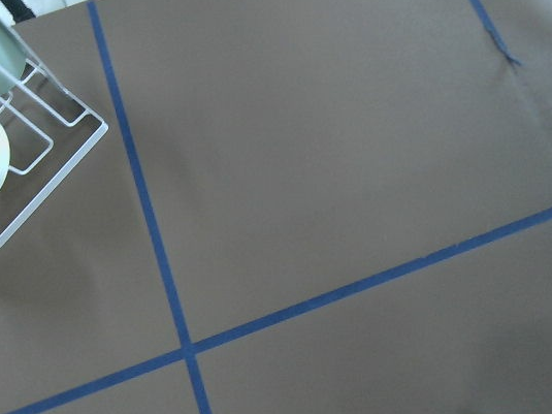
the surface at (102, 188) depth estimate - 46.3 centimetres
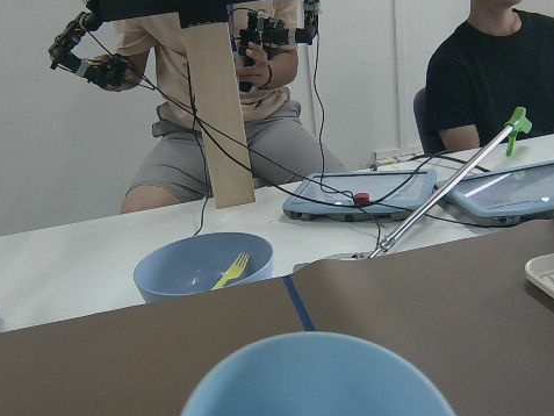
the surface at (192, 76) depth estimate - 114.8 centimetres
